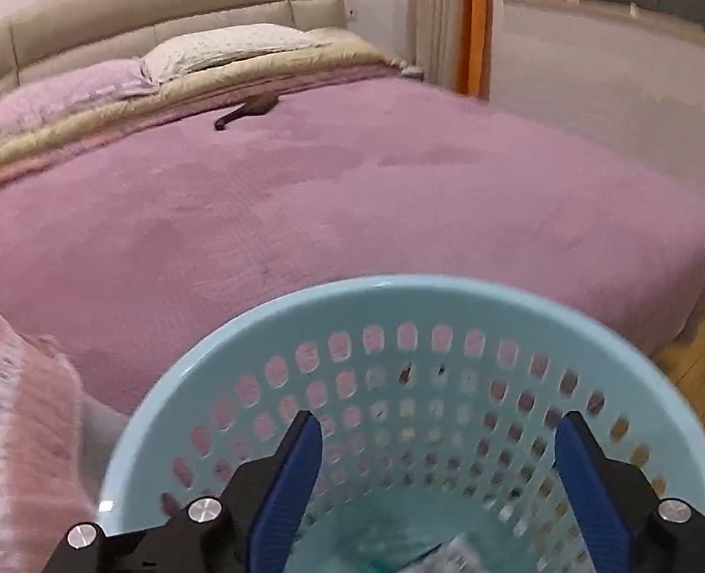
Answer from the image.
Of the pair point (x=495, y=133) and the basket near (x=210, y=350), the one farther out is point (x=495, y=133).
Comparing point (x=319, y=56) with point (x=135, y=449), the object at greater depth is point (x=319, y=56).
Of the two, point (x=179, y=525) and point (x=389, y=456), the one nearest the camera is point (x=179, y=525).
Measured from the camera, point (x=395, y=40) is 2353 mm away.
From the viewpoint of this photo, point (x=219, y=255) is 622 mm away.
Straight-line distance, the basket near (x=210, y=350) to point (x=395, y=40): 2607 mm.
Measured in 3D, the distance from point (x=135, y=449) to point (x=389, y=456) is 170 mm.
